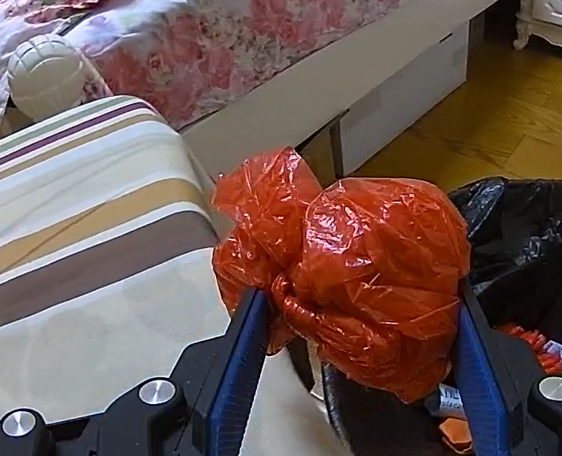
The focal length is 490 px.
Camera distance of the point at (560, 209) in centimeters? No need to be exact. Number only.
31
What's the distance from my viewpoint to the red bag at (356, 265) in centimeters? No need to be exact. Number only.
10
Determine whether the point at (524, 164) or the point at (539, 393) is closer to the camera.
point at (539, 393)
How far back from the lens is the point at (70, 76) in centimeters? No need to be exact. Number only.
49
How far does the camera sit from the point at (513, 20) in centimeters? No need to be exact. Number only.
164
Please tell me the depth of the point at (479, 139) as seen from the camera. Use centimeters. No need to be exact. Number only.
126
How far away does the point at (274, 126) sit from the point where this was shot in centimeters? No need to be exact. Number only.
87
